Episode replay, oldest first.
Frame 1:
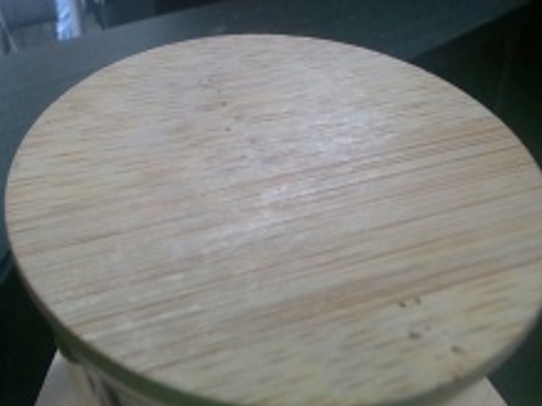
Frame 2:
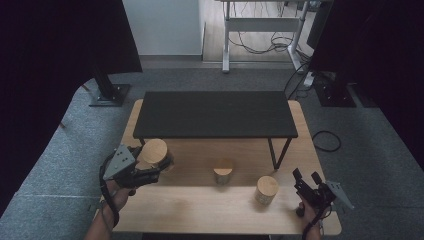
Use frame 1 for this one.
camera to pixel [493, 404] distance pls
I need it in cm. 37.3
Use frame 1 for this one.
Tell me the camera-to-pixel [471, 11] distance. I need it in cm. 38.4
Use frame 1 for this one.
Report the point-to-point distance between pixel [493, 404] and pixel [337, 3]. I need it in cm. 30.4
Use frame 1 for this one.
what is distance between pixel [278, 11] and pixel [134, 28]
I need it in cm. 11.0
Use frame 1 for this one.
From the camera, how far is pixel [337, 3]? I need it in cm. 42.0
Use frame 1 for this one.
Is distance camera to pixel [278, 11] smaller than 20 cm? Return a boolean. false
